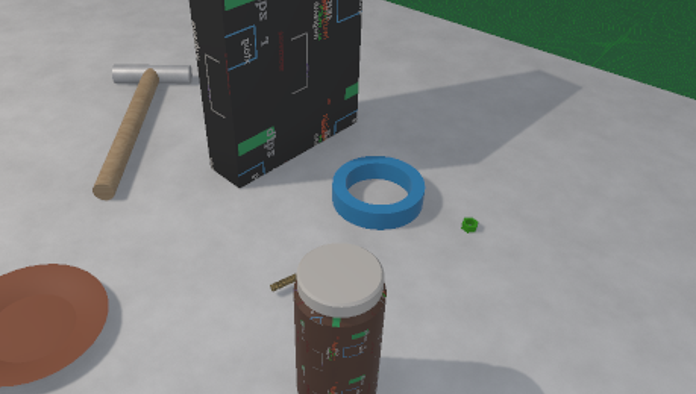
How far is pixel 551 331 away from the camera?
62.6 cm

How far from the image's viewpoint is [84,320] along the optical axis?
0.604 metres

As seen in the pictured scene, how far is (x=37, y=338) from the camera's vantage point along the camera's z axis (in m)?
0.593

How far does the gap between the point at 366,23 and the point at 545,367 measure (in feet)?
2.326

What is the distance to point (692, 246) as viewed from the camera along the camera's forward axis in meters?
0.723

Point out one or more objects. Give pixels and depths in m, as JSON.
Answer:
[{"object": "hammer", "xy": [134, 117], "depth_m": 0.839}, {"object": "box", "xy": [276, 29], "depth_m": 0.695}, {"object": "jar", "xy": [338, 329], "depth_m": 0.466}]

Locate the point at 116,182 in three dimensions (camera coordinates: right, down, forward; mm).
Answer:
(-268, -17, 748)

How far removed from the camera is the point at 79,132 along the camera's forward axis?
852 millimetres

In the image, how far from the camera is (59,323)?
0.607 metres

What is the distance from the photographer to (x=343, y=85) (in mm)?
827

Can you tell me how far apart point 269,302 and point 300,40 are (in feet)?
0.962

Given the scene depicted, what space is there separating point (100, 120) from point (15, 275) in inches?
11.71

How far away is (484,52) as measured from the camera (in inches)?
41.47

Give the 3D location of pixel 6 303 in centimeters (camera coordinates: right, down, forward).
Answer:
(-32.9, 10.2, 62.1)
